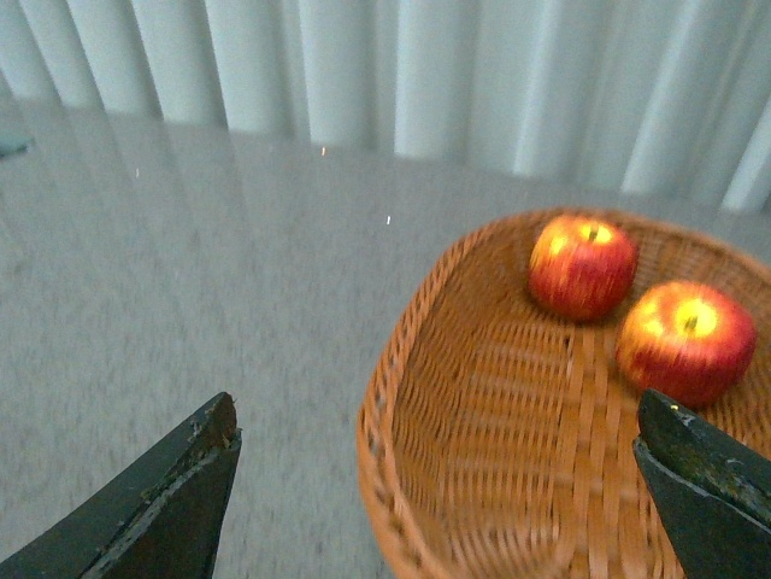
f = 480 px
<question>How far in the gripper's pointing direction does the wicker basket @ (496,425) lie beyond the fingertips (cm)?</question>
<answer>13.5</answer>
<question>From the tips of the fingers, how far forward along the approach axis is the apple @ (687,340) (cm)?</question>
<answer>13.7</answer>
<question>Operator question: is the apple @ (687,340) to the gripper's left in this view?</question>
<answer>No.</answer>
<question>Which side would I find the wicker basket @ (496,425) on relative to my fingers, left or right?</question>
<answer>right</answer>
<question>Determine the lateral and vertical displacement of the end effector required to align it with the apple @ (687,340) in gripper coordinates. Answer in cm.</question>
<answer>15.7 to the right and 8.2 down</answer>
